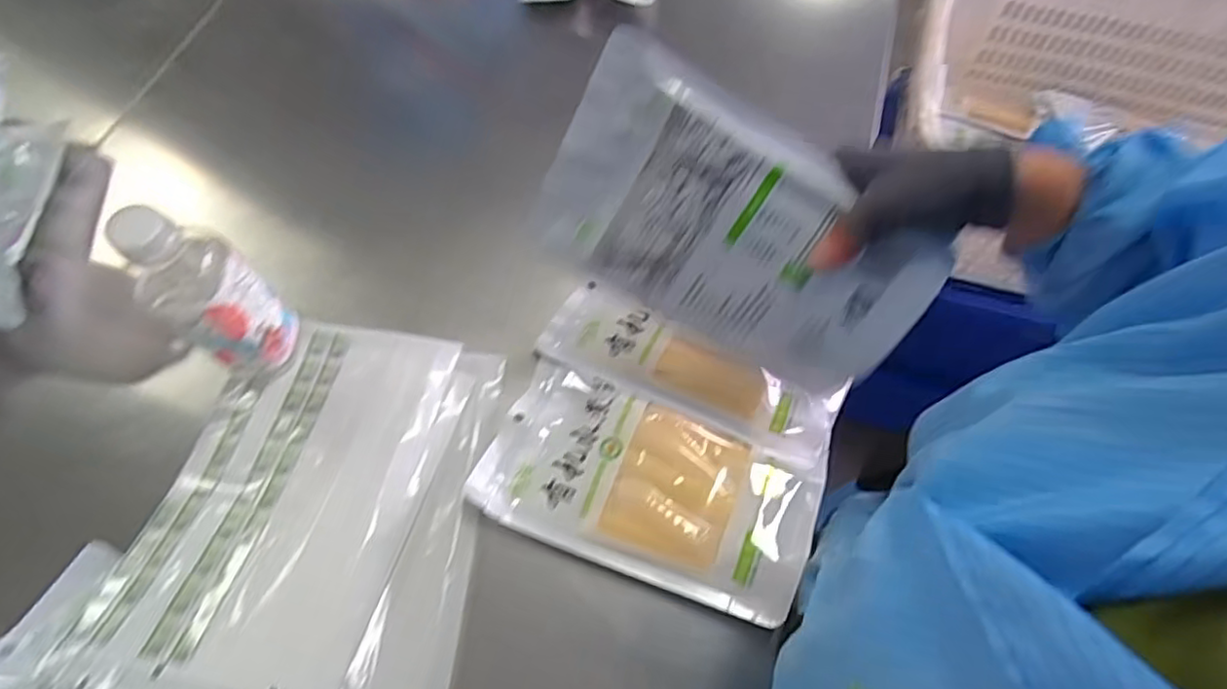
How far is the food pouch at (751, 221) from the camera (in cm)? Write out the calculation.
Edge pixels: (570, 122), (899, 344)
True size ≈ 26.3 cm
Size in pixels = √((899 − 570)² + (344 − 122)²) = 397 px
Focal length ≈ 640 px
Depth = focal length × true size / size in pixels = 640 × 26.3 / 397 = 42.4 cm
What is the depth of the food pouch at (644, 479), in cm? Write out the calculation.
Edge pixels: (494, 438), (807, 554)
True size ≈ 25.5 cm
Size in pixels = √((807 − 494)² + (554 − 438)²) = 334 px
Depth = focal length × true size / size in pixels = 640 × 25.5 / 334 = 48.9 cm
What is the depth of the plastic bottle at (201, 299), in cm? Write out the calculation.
Edge pixels: (114, 212), (288, 360)
True size ≈ 17.6 cm
Size in pixels = √((288 − 114)² + (360 − 212)²) = 228 px
Depth = focal length × true size / size in pixels = 640 × 17.6 / 228 = 49.4 cm
